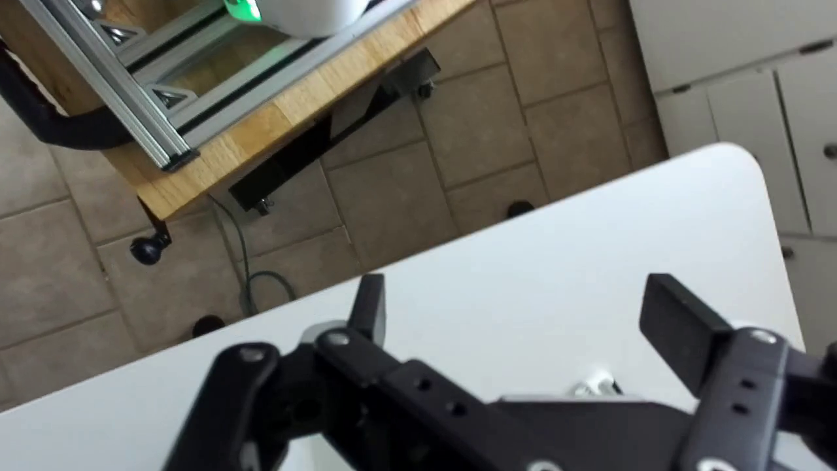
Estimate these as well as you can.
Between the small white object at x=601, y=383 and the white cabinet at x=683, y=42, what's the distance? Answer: 104.5 centimeters
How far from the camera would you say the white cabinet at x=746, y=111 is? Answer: 119.0 centimeters.
